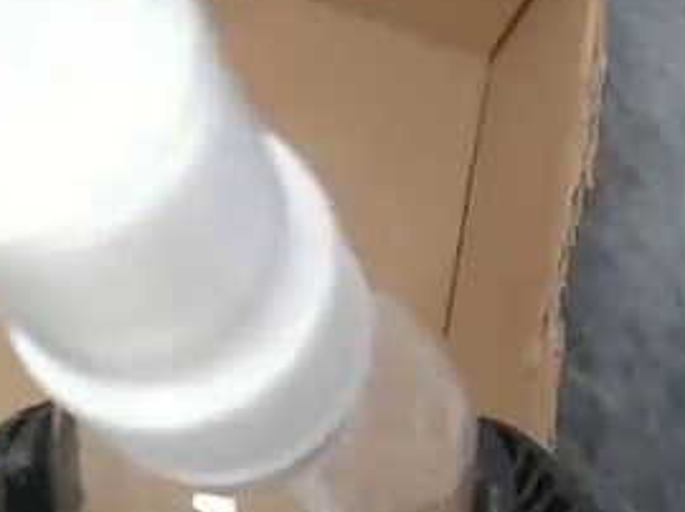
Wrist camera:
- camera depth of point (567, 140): 24 cm
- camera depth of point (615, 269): 29 cm
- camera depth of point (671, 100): 31 cm
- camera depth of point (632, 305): 28 cm
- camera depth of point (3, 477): 11 cm
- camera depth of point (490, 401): 24 cm
